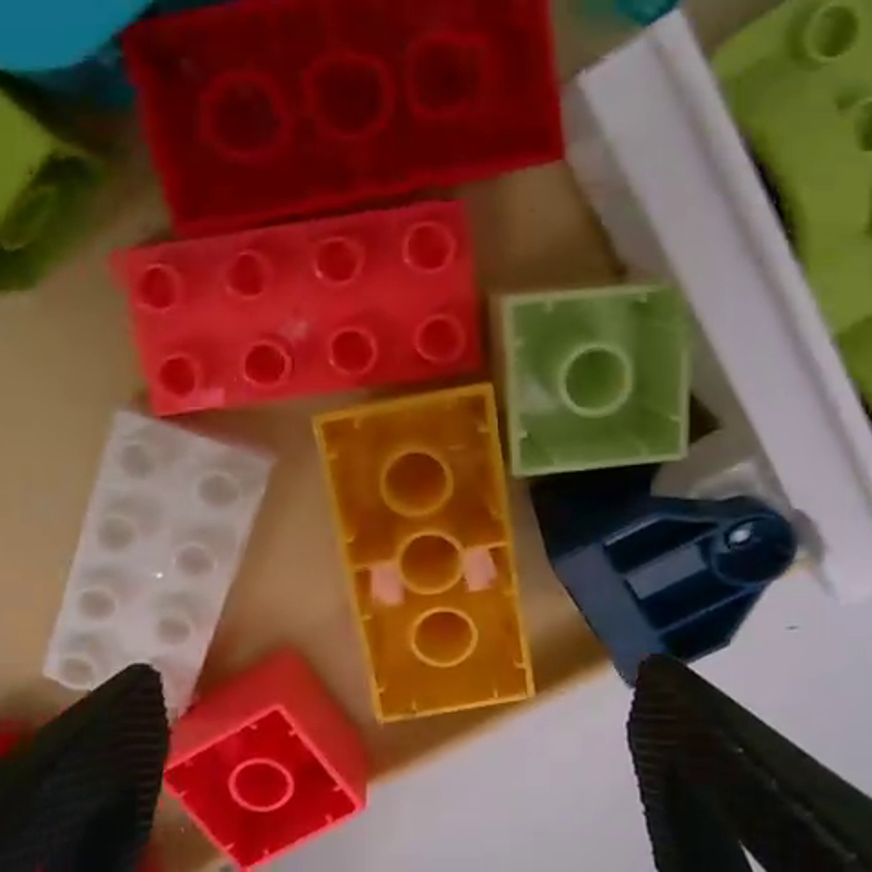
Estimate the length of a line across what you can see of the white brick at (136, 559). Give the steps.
Actual span ≈ 3.2 cm
Edge pixels: (78, 541), (229, 589)
Apparent span = √((229 - 78)² + (589 - 541)²) = 158 px
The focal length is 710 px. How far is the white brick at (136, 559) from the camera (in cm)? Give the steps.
Distance = focal length · actual span / apparent span = 710 · 3.2 / 158 = 14.4 cm
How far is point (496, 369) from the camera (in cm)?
13.3
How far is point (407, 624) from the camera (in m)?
0.139
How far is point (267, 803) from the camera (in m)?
0.149
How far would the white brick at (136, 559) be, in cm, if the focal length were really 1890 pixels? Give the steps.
Distance = focal length · actual span / apparent span = 1890 · 3.2 / 158 = 38.3 cm
